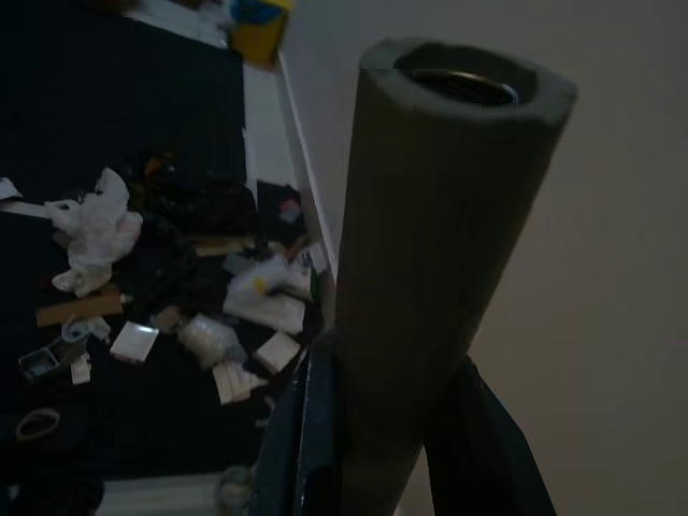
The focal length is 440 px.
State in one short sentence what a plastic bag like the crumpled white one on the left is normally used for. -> It is normally used for carrying or holding items.
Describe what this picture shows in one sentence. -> In a dimly lit room, a grey tube-like object with a hollow end is held between dark gripper fingers beside a pale wall, with assorted clutter scattered on a dark floor.
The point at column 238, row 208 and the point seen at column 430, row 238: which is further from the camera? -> The point at column 238, row 208
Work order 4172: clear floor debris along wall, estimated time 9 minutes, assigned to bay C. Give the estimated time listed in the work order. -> 9 minutes
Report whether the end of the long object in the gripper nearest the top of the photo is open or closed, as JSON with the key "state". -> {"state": "open"}
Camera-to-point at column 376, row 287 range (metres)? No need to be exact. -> 0.06m
